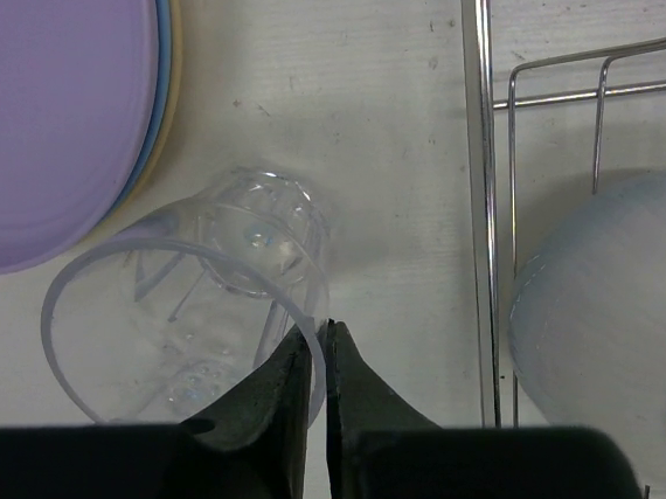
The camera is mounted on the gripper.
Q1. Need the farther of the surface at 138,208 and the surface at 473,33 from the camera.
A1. It would be the surface at 138,208.

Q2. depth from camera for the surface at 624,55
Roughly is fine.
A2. About 17 centimeters.

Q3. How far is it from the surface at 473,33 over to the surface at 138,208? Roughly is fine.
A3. Around 17 centimeters.

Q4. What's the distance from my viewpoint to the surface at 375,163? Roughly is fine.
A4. 20 centimeters, roughly.

